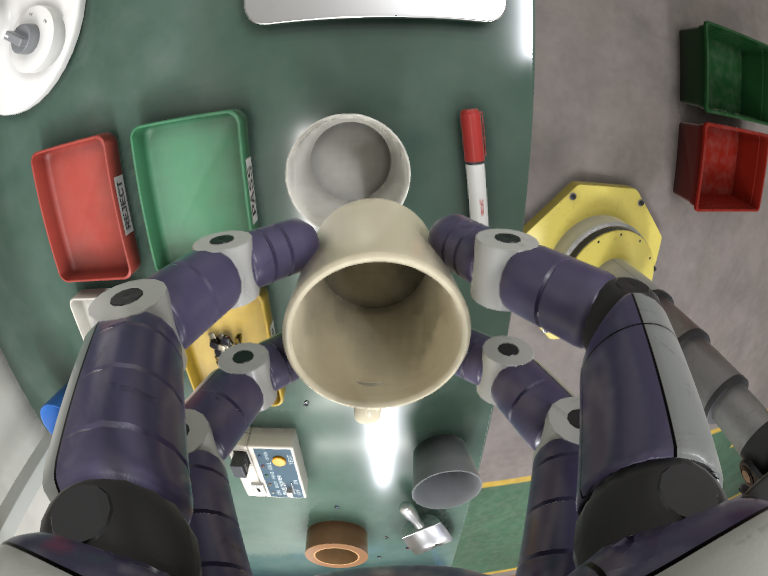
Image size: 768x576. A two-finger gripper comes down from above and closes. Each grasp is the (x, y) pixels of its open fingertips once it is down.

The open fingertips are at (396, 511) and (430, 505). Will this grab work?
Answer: Yes

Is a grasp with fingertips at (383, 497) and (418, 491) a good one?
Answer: No

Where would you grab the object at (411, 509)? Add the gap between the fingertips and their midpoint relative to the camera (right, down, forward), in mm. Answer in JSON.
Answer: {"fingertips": [[400, 515], [429, 505]], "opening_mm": 53, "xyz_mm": [51, 366, 585]}

